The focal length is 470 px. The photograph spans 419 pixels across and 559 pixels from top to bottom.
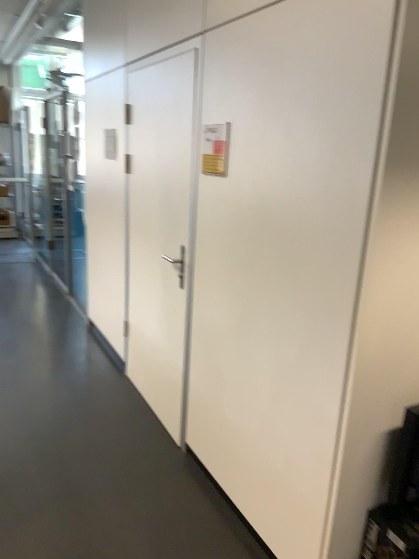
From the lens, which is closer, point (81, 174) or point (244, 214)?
point (244, 214)

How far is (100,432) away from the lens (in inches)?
105

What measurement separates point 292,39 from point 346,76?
29cm

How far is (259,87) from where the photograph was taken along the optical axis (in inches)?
67.6

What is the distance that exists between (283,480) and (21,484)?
1.30 metres

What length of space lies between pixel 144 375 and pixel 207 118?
1.71 meters

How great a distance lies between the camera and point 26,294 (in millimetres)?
4984

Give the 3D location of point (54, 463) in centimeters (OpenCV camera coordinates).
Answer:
(-79, 97, 240)

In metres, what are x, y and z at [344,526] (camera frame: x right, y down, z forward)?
(0.49, 0.91, 1.68)

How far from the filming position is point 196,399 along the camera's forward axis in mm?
2387

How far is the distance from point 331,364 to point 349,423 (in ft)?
0.69

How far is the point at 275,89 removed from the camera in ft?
5.35

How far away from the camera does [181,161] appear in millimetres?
2451

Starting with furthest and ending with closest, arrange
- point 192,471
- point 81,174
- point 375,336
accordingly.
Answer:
point 81,174
point 192,471
point 375,336

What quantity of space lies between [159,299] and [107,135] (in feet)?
5.45

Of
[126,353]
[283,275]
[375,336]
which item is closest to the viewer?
[375,336]

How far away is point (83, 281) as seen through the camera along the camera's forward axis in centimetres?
409

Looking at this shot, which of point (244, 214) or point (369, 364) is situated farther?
point (244, 214)

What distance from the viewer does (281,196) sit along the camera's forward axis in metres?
1.64

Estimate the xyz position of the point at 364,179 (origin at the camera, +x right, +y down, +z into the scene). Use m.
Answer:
(0.43, -0.26, 1.29)

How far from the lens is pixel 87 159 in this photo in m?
3.65

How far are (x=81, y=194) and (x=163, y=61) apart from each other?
160cm

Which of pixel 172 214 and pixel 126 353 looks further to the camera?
pixel 126 353
